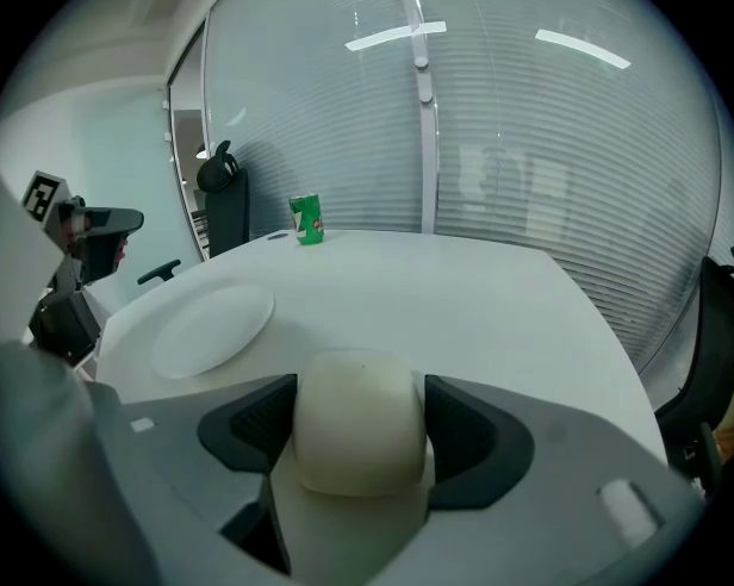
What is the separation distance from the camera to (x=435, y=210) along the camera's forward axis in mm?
418

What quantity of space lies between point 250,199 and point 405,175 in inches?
27.80

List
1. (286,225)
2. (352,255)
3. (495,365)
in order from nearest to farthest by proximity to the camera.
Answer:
(495,365) < (352,255) < (286,225)

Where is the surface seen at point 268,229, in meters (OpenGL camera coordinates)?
(-0.448, 0.291, -0.731)

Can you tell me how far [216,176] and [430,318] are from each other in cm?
89.2

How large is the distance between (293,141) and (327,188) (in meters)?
0.218

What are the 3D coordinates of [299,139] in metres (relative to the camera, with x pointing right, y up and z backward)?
(-0.218, 0.505, -0.461)

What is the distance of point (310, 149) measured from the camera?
468 mm

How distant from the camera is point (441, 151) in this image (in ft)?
1.126

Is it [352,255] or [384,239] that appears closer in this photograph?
[352,255]

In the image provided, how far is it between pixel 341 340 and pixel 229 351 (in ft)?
0.331

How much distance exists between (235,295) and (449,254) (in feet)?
1.106

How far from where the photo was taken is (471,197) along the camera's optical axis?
0.371 meters

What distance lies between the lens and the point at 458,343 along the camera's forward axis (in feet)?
0.443

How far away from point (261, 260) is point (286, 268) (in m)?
0.102

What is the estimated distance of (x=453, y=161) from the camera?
345 mm

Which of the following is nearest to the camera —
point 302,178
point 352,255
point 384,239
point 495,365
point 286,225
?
point 495,365

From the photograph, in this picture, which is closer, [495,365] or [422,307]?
[495,365]

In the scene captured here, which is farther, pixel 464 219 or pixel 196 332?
pixel 464 219

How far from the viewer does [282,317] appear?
17.7 centimetres

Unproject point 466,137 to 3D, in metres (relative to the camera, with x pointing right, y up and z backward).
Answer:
(0.230, 0.353, -0.302)

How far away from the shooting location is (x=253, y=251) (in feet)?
1.323

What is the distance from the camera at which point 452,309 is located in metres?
0.172
